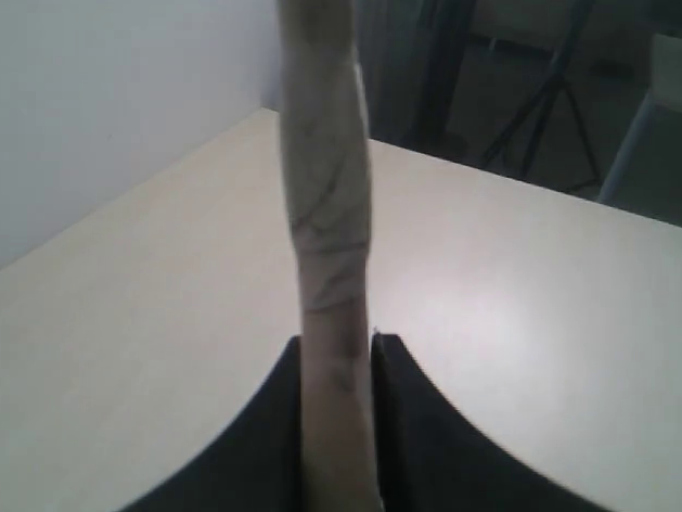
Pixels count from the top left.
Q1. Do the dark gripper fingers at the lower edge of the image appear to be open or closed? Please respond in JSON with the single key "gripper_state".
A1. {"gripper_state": "closed"}

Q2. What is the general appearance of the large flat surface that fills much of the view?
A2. It is a plain, pale, smooth surface resembling a tabletop.

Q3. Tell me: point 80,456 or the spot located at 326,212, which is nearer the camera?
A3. spot located at 326,212

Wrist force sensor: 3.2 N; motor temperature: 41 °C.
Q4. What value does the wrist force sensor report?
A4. The wrist force sensor reports 3.2 N.

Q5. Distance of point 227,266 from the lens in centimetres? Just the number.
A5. 55.6

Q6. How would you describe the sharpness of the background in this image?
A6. The background appears soft and somewhat blurred.

